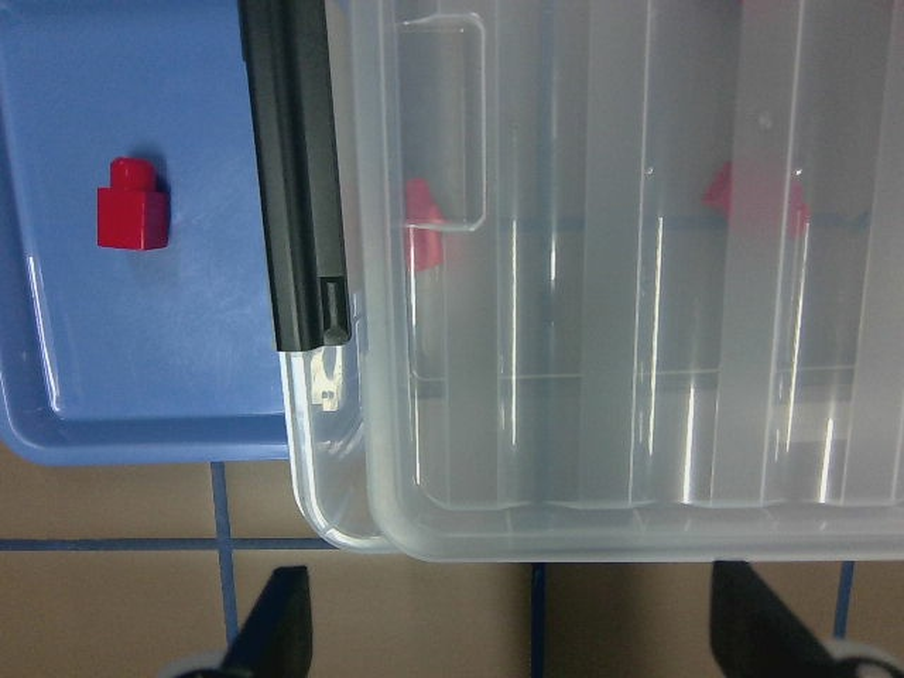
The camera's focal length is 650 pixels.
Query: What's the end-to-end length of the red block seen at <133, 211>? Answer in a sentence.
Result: The length of the red block seen at <133, 211> is about 2 inches.
